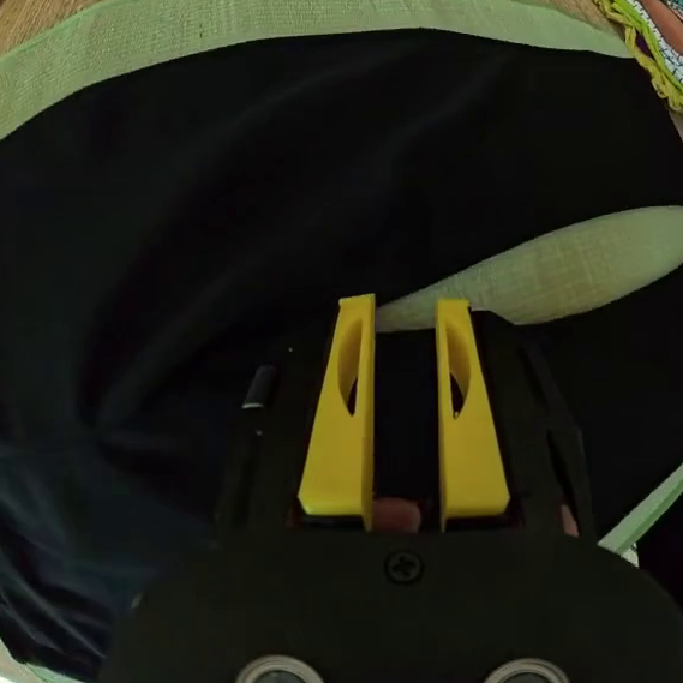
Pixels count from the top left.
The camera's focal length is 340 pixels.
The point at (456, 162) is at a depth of 27.2 cm.
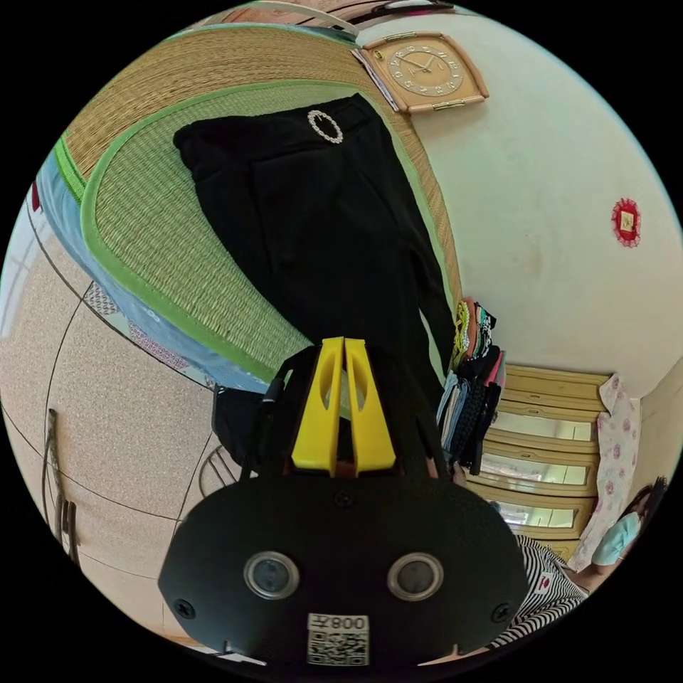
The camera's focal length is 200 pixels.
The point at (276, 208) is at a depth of 21.0 cm.
